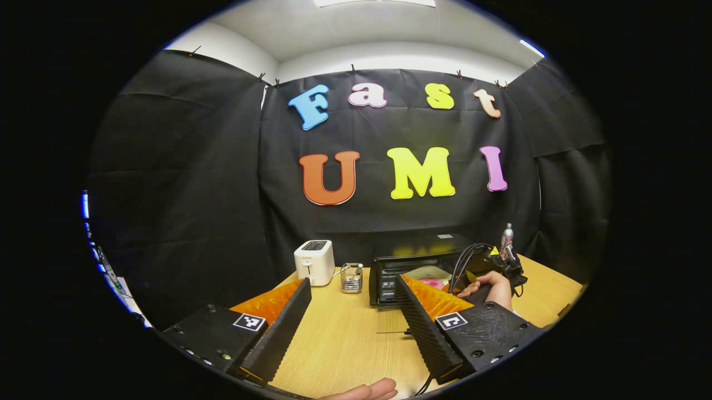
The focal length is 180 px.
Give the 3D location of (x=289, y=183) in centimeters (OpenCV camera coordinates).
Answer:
(-32.3, -11.2, 84.4)

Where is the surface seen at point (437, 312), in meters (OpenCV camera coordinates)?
(0.049, 0.073, 0.077)

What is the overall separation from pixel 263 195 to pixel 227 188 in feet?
0.73

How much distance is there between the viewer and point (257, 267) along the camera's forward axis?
2.422 ft

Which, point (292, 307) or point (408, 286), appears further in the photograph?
point (408, 286)

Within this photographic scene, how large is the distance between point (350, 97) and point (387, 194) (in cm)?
66.1

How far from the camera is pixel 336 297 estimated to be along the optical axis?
19.89 inches

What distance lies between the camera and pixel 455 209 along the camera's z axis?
766 millimetres

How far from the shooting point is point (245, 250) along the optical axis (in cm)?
69.8

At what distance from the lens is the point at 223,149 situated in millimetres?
617

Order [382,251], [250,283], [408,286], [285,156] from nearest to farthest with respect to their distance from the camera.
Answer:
[408,286] < [382,251] < [250,283] < [285,156]

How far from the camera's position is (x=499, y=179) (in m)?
0.72

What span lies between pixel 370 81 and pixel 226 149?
914 mm

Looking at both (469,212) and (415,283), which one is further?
(469,212)

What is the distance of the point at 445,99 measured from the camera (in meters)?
0.78

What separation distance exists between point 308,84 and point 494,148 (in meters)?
1.19

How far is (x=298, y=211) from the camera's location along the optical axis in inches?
33.38

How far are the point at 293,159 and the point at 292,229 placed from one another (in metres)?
0.41

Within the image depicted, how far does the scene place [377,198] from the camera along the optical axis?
831 mm

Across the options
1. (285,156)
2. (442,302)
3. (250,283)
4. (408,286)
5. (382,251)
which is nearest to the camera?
(442,302)

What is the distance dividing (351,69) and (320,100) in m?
0.40

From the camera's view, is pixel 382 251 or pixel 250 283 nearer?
pixel 382 251

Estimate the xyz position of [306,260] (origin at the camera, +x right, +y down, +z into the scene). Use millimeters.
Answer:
(-161, 218, 556)
